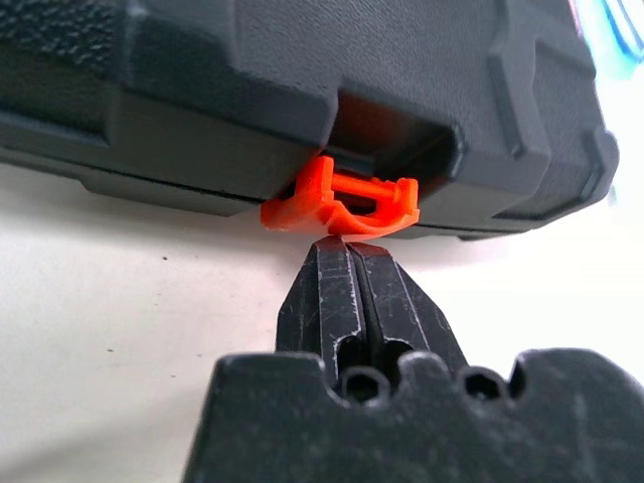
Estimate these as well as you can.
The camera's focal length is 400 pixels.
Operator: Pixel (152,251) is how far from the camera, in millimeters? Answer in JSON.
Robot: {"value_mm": 105}
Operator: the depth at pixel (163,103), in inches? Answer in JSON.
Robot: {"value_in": 2.5}
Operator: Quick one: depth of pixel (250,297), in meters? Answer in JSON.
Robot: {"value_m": 0.115}
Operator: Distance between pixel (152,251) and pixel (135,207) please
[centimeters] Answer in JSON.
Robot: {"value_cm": 1.2}
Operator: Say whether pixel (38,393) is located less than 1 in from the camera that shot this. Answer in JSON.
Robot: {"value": false}
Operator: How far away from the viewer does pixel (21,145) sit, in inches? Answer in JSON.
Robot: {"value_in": 2.8}
